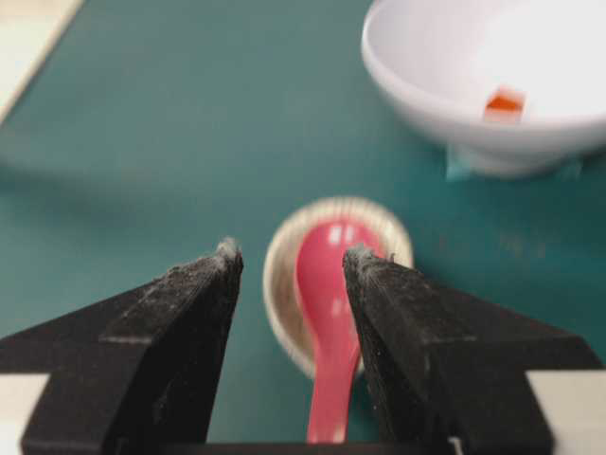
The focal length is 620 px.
measured distance pixel (301, 168) to the spoon @ (331, 314)	5 in
farther from camera (pixel (444, 22) vs the spoon @ (331, 314))	pixel (444, 22)
pixel (74, 379) ↔ the bowl @ (426, 85) distance	12 in
pixel (74, 379) distance from lens	3 in
pixel (419, 13)/pixel (604, 343) farther from lens	pixel (419, 13)
